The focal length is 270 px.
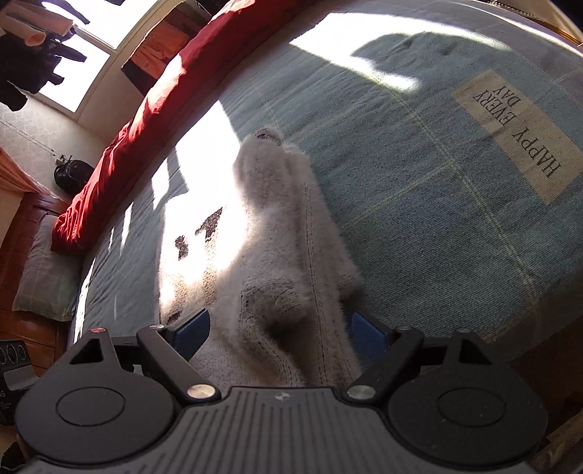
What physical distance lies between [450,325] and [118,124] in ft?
9.45

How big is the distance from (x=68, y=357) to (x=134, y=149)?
943 millimetres

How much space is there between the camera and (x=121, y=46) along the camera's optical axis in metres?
1.53

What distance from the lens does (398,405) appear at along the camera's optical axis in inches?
1.98

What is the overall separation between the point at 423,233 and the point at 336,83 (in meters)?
0.27

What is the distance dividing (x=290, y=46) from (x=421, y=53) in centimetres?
36.1

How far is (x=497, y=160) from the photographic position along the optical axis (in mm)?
167

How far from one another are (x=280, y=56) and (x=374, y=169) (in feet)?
1.48

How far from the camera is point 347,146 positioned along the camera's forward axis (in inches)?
10.97

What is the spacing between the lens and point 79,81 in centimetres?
161.8

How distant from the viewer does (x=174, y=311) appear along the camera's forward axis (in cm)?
23.7

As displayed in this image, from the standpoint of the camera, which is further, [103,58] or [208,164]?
[103,58]

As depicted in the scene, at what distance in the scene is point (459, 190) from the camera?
0.613 ft

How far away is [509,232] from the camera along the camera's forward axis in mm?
150

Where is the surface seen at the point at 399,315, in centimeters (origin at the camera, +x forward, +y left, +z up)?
(18.9, -8.9, -4.9)

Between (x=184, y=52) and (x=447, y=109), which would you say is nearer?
(x=447, y=109)

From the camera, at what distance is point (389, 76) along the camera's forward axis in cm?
27.8

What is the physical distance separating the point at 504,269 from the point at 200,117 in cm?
74.6

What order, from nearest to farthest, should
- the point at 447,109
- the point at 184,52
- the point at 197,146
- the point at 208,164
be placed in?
the point at 447,109 < the point at 208,164 < the point at 197,146 < the point at 184,52

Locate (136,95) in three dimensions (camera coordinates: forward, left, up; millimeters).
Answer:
(1907, 1328, 1408)

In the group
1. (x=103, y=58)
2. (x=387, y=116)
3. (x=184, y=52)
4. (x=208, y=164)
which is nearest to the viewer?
(x=387, y=116)

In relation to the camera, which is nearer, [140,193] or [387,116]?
[387,116]

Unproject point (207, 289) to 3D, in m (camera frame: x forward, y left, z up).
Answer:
(0.218, 0.062, -0.032)
